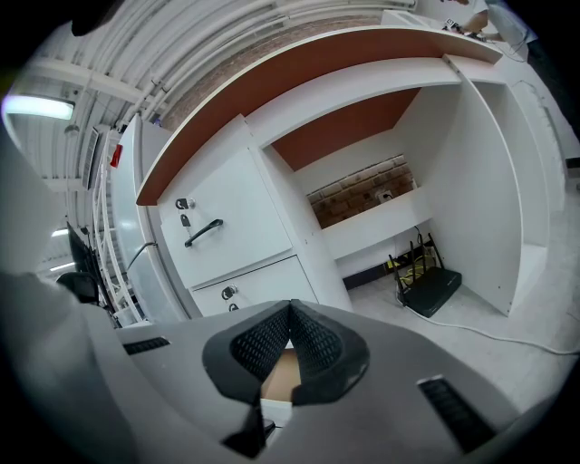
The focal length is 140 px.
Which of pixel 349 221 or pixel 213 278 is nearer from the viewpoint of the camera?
pixel 213 278

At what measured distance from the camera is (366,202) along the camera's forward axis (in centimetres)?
74.8

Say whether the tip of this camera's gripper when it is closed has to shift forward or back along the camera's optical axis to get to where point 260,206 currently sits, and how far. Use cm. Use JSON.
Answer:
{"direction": "forward", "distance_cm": 9.0}

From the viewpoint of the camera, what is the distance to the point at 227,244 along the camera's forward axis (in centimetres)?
22.0

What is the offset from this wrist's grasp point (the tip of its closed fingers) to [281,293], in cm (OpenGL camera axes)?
(-1.0, -5.0, -11.6)

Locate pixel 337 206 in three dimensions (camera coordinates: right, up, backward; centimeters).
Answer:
(27.7, 16.1, -79.0)

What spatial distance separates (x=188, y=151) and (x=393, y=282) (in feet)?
3.140

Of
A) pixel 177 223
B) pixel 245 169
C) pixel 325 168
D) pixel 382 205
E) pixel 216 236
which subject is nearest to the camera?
pixel 245 169

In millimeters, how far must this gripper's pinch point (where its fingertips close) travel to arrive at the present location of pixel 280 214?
119

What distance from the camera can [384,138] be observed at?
0.473 metres

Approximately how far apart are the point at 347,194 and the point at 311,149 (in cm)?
42.1

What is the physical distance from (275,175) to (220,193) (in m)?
0.100

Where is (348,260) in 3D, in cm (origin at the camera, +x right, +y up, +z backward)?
(32.3, -15.6, -73.3)

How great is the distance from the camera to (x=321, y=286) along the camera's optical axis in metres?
0.213

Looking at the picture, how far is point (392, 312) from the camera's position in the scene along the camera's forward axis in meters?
0.457

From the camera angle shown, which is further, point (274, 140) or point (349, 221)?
point (349, 221)

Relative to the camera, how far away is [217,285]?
257mm

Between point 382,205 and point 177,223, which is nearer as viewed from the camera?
point 177,223

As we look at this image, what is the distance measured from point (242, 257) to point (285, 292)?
0.093 metres

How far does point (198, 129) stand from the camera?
0.586 feet

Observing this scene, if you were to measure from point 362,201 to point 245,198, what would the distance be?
2.476ft

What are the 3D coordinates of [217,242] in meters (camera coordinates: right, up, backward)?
(-0.132, -0.017, -0.225)

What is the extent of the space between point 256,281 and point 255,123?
0.914 ft

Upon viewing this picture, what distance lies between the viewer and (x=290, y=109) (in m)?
0.179

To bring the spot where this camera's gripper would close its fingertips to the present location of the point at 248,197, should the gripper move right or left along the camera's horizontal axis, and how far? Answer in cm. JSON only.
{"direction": "left", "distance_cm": 5.8}

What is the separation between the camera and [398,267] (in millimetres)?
655

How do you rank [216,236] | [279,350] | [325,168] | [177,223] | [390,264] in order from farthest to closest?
[390,264] → [325,168] → [177,223] → [216,236] → [279,350]
